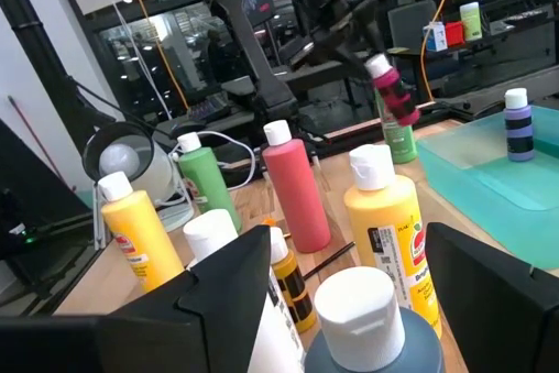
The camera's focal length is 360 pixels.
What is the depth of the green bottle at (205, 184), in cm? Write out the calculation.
Physical span ≈ 4.8 cm
Opposite edges: (190, 190), (222, 178)
Apparent span = √((222 − 190)² + (190 − 178)²) = 34 px
Distance = focal length × physical span / apparent span = 360 × 4.8 / 34 = 50.8 cm
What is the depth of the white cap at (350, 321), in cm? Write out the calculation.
Physical span ≈ 2.8 cm
Opposite edges: (321, 329), (398, 310)
Apparent span = √((398 − 321)² + (329 − 310)²) = 79 px
Distance = focal length × physical span / apparent span = 360 × 2.8 / 79 = 12.8 cm
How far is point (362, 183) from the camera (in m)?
0.23
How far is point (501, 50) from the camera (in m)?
3.63
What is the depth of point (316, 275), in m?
0.40
